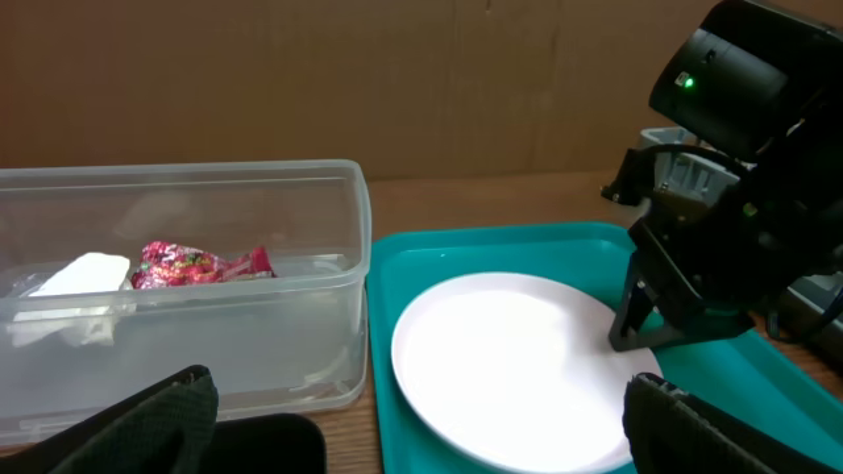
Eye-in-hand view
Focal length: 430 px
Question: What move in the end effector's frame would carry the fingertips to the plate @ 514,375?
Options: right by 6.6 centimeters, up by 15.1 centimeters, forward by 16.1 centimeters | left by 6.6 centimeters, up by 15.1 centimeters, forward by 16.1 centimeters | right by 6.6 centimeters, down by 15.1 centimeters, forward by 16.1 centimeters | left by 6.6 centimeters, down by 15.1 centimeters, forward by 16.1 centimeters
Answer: right by 6.6 centimeters, down by 15.1 centimeters, forward by 16.1 centimeters

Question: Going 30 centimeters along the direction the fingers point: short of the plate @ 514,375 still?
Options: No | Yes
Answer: No

